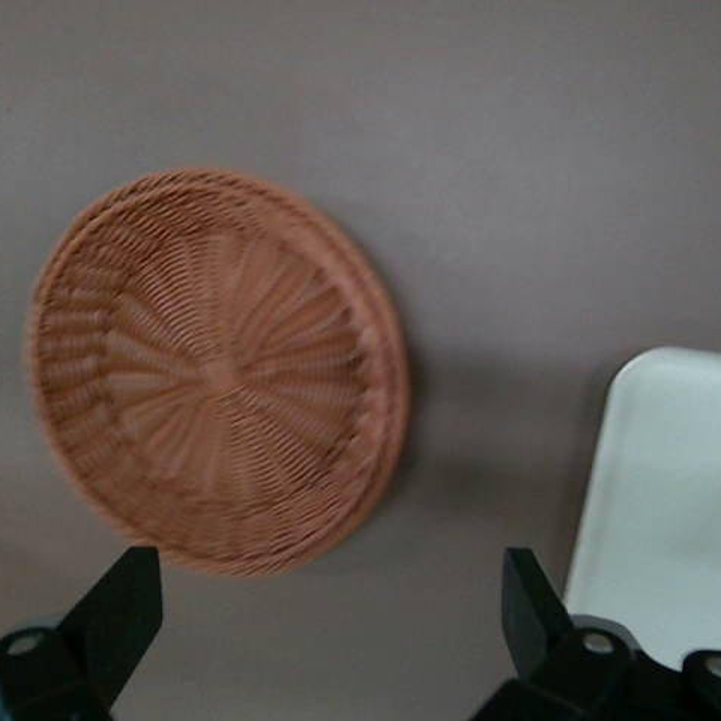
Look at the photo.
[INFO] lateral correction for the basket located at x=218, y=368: 0.11 metres to the left
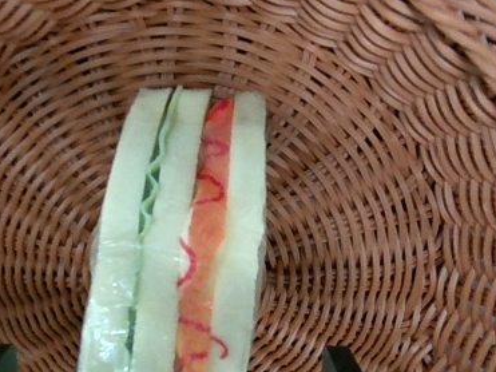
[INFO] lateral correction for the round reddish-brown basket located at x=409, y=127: 0.09 metres to the right
